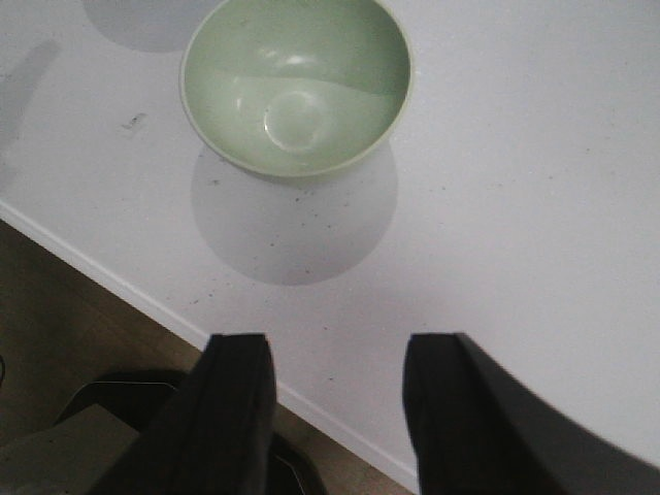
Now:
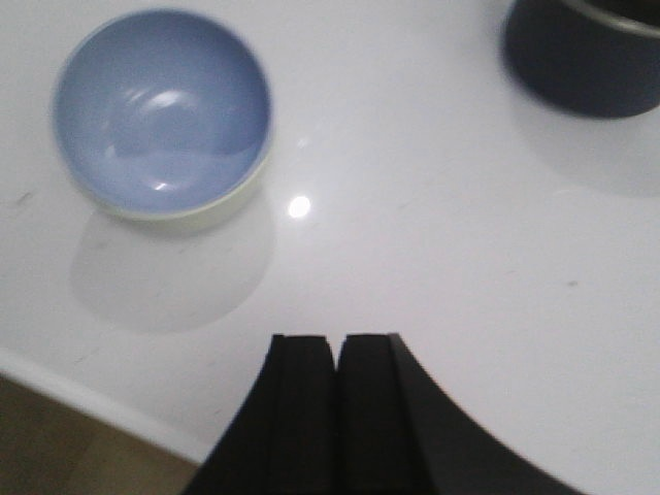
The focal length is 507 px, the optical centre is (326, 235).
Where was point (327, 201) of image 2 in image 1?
[460, 157]
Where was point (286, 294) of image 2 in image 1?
[404, 261]
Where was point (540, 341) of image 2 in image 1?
out of view
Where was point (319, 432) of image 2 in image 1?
on the gripper
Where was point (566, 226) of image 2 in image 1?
out of view
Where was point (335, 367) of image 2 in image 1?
on the gripper
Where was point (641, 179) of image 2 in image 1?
out of view
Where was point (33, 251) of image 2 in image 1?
[147, 180]
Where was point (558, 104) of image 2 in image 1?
out of view
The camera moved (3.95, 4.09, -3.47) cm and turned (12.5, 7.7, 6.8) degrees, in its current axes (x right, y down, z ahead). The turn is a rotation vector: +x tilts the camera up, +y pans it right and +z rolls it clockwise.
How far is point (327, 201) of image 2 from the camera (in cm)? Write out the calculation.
In image 1: (460, 157)
Lens distortion: small
With the camera's turn undone = (460, 157) rotated by (-12.5, -7.7, -6.8) degrees = (385, 258)
Shift in x = 385 - 327 = 58 px
Pixels from centre = 385 - 326 = 59 px
Depth = (focal length * move right - pixels from centre * move ahead) / shift = (507 * 3.95 - 59 * (-3.47)) / 58 = (2002.65 - (-204.73)) / 58 = 2207.38 / 58 = 38.1 cm
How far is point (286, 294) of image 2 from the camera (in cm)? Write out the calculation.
In image 1: (404, 261)
Lens distortion: small
With the camera's turn undone = (404, 261) rotated by (-12.5, -7.7, -6.8) degrees = (346, 368)
Shift in y = 368 - 294 = 74 px
Pixels from centre = 368 - 235 = 133 px
Depth = (focal length * move down - pixels from centre * move ahead) / shift = (507 * 4.09 - 133 * (-3.47)) / 74 = (2073.63 - (-461.51)) / 74 = 2535.14 / 74 = 34.3 cm
